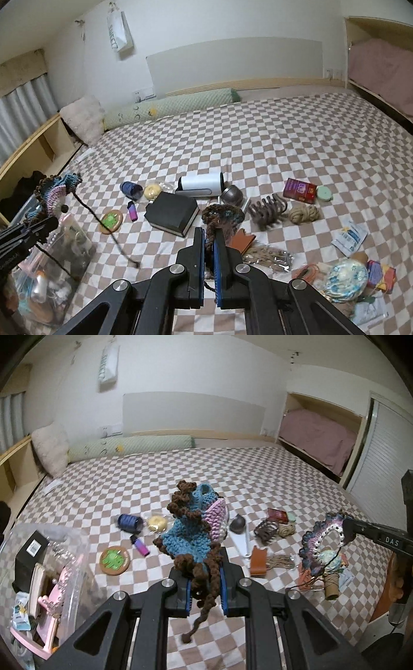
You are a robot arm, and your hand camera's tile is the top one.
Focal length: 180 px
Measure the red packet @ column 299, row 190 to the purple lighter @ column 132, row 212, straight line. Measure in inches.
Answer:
19.7 in
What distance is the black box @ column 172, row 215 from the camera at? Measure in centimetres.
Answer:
44.1 cm
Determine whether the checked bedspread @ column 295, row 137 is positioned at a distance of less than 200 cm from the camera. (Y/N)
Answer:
Y
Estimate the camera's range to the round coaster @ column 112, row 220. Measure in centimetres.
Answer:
52.4 cm
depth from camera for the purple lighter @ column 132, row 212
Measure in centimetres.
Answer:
53.1 cm
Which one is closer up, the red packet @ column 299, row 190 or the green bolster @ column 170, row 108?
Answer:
the red packet
